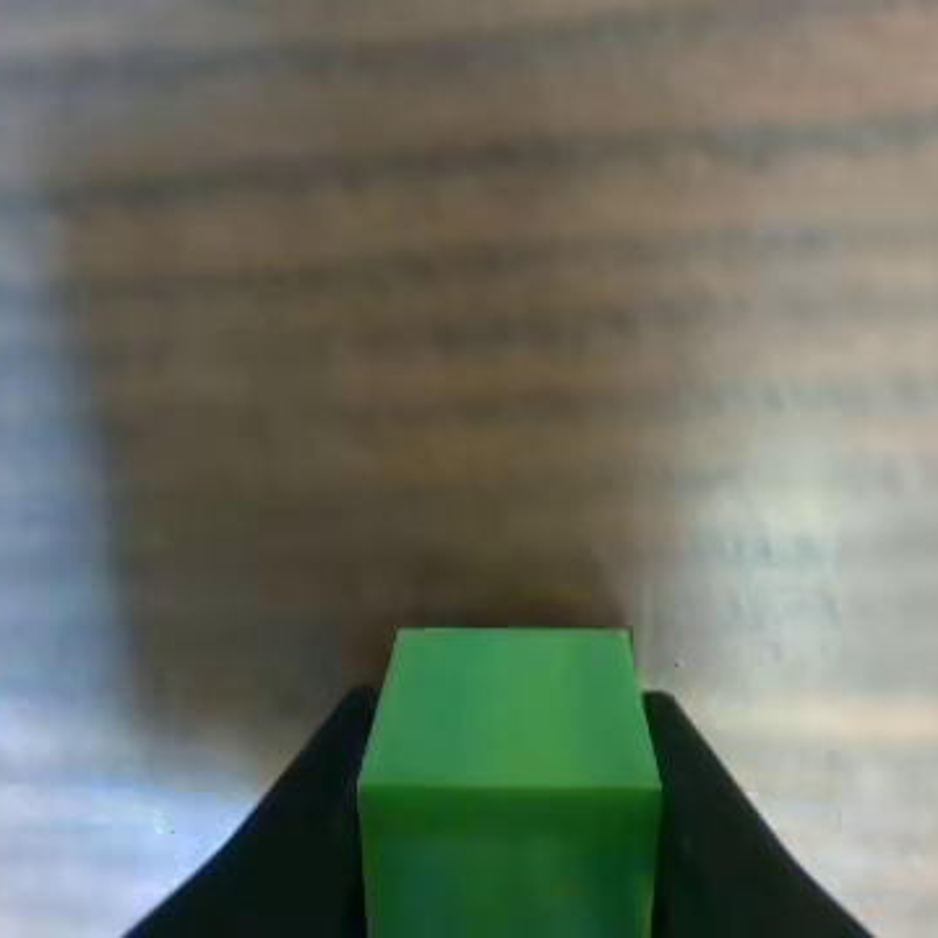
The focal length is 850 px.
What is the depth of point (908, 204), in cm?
8.9
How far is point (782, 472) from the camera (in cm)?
9.8
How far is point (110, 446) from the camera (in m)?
0.10
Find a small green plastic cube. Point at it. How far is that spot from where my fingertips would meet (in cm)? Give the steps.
Where the fingertips would meet: at (512, 731), depth ~ 9.8 cm
Small green plastic cube: at (511, 769), depth ~ 7.2 cm
Ahead = object depth - fingertip depth = 7.2 - 9.8 = -2.6 cm
Right of the fingertips ~ 0.0 cm
Down from the fingertips ~ -0.4 cm
Distance = sqrt(ahead**2 + right**2 + down**2) = sqrt((-2.6)**2 + 0.0**2 + (-0.4)**2) = 2.6 cm
